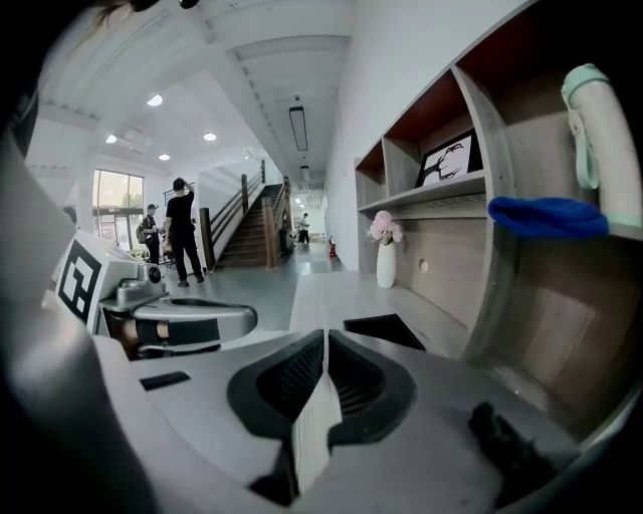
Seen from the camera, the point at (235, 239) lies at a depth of 3.34 m.
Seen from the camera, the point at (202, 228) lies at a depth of 2.51 m.
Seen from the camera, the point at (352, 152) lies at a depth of 1.29 m.
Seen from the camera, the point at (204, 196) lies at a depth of 2.58 m.
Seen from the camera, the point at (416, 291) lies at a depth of 0.52 m.
